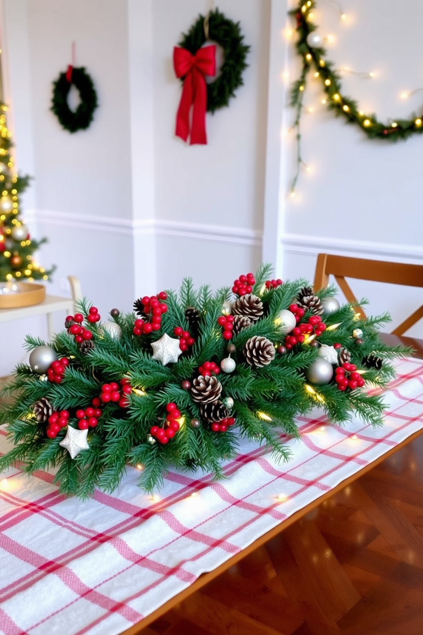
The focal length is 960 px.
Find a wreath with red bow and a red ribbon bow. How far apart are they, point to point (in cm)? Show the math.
Wreath with red bow: at (204, 66), depth ≈ 358.8 cm
Red ribbon bow: at (193, 90), depth ≈ 368.3 cm
Offset in the image plane ≈ 7.9 cm
Depth offset = 368.3 − 358.8 = 9.5 cm
Total distance = √(offset in the image plane² + depth offset²) = √(7.9² + 9.5²) = 12.4 cm
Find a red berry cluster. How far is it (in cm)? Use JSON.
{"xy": [153, 311], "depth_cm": 188.2}
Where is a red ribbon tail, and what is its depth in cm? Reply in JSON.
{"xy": [199, 110], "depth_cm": 367.2}
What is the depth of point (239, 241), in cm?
370.2
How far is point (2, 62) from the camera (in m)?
4.22
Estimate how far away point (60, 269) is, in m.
4.34
